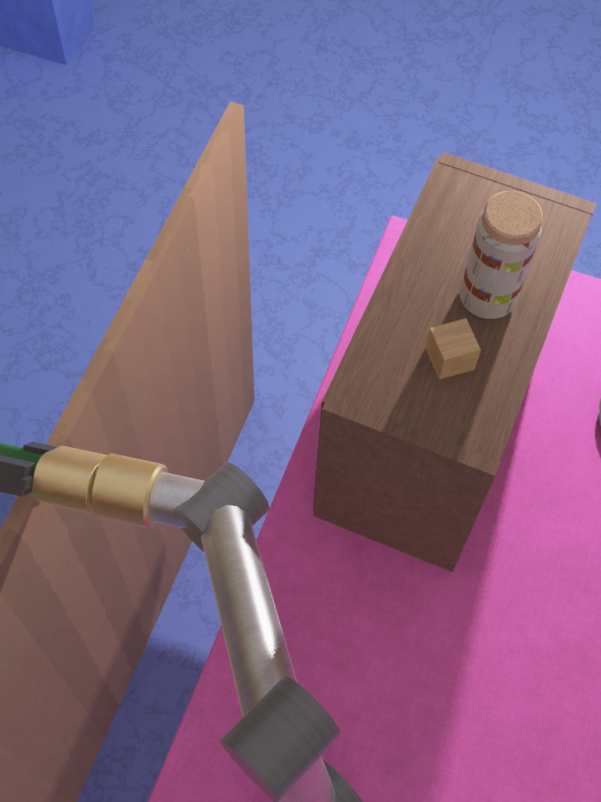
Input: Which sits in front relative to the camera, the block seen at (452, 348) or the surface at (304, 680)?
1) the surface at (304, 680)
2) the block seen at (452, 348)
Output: 2) the block seen at (452, 348)
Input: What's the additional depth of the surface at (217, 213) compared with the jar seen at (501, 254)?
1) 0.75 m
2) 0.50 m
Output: 2) 0.50 m
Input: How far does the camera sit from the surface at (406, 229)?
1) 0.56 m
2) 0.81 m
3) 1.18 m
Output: 3) 1.18 m
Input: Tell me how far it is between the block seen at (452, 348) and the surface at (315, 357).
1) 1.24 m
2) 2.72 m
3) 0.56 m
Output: 1) 1.24 m
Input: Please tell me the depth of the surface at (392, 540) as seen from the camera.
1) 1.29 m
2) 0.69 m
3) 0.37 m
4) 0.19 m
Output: 1) 1.29 m
